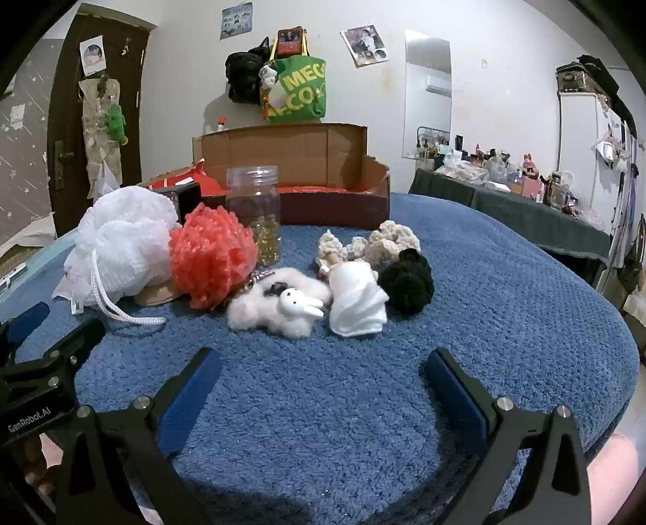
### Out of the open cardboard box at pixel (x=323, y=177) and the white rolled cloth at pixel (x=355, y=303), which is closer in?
the white rolled cloth

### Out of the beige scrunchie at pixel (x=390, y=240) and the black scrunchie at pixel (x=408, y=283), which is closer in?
the black scrunchie

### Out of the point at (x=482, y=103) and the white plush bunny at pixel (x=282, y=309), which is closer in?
the white plush bunny at pixel (x=282, y=309)

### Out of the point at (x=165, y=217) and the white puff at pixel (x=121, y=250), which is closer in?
the white puff at pixel (x=121, y=250)

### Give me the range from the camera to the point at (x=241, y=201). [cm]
16.8 cm

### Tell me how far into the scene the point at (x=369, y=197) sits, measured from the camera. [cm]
24.6 cm

